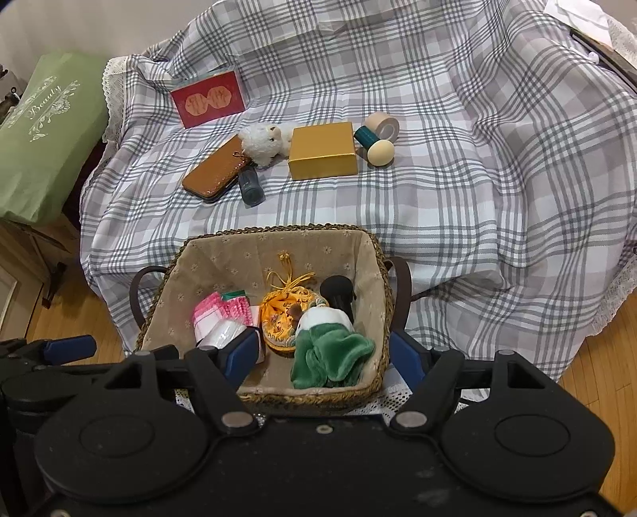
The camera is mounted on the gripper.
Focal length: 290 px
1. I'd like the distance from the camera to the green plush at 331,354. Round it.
24 cm
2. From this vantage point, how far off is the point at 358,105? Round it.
48 cm
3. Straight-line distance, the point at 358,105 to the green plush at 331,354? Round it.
43 cm
